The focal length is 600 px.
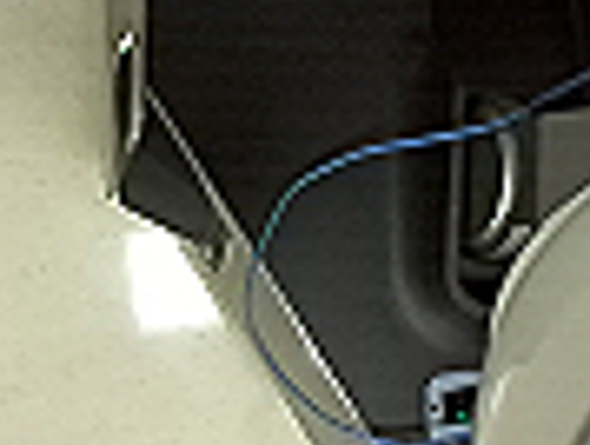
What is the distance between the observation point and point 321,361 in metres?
0.44

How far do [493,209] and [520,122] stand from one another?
6.3cm

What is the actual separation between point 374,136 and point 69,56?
0.42 meters

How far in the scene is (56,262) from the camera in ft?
2.40

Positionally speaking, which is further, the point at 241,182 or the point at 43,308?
the point at 43,308

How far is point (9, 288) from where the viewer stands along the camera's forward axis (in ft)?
2.38

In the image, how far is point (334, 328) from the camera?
1.453 feet

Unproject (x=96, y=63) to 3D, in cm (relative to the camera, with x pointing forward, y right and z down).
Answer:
(71.3, -22.1, -18.0)

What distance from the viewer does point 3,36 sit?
0.69 metres

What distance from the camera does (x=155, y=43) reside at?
0.43 meters

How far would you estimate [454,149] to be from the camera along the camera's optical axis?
0.43m

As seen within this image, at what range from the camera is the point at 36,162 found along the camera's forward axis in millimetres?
714

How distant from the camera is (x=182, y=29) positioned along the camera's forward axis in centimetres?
43.2

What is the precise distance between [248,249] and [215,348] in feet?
1.25

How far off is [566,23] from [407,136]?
0.24m

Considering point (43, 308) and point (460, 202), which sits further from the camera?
point (43, 308)

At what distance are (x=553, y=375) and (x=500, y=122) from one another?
0.24 meters

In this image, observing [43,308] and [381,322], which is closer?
[381,322]

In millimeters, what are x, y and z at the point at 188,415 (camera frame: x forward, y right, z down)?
(782, -129, 241)

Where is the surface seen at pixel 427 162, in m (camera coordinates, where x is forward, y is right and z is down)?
(0.452, 0.102, -0.046)

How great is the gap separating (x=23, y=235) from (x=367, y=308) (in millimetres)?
450
